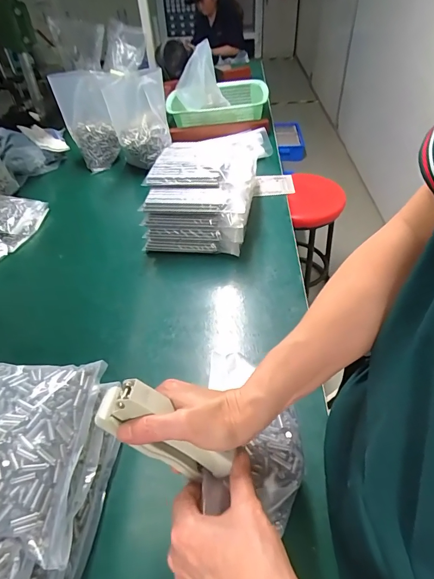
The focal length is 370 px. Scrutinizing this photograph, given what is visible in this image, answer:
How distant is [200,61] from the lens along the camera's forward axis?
1.00 m

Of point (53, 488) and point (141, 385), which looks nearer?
point (141, 385)

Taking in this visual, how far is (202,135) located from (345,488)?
3.207ft

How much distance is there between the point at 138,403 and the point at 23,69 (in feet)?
4.34

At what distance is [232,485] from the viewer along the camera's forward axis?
0.28 meters

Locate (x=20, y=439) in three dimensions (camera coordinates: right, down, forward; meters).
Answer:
(-0.176, 0.134, 0.332)

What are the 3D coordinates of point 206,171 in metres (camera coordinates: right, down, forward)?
(-0.020, -0.218, 0.684)

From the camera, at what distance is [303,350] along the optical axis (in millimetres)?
295

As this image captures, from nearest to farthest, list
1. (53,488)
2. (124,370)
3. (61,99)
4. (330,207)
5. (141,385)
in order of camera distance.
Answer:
(141,385), (53,488), (124,370), (61,99), (330,207)

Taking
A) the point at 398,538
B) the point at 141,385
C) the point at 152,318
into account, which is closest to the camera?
the point at 398,538

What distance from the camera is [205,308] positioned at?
61.5 centimetres

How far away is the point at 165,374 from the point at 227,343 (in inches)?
3.98

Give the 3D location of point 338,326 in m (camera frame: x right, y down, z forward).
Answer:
(0.095, 0.029, 0.290)

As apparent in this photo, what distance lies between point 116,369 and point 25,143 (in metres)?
0.76

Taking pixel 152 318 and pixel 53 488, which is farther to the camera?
pixel 152 318

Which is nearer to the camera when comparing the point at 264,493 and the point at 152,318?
the point at 264,493

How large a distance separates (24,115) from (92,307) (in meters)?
0.96

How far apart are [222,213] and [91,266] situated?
27.5 cm

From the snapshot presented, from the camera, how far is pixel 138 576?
1.179ft

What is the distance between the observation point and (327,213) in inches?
50.67

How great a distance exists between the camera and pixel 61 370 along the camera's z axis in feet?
1.29

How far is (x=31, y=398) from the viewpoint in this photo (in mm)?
360

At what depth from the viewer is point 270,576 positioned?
0.22 m
